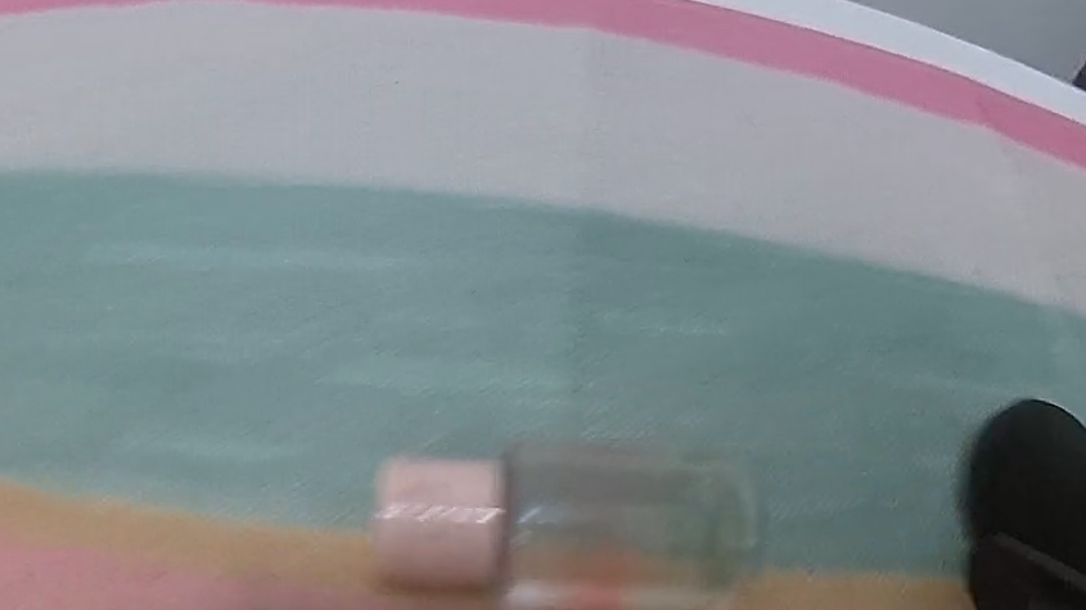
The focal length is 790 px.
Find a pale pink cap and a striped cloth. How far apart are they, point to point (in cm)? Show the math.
Pale pink cap: at (436, 532), depth ≈ 12.0 cm
Striped cloth: at (86, 301), depth ≈ 16.1 cm
Difference across the image ≈ 9.1 cm
Depth difference = 16.1 - 12.0 = 4.1 cm
Total distance = √(difference across the image² + depth difference²) = √(9.1² + 4.1²) = 10.0 cm
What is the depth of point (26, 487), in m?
0.138
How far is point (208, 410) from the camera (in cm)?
15.0
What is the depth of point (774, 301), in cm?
17.6
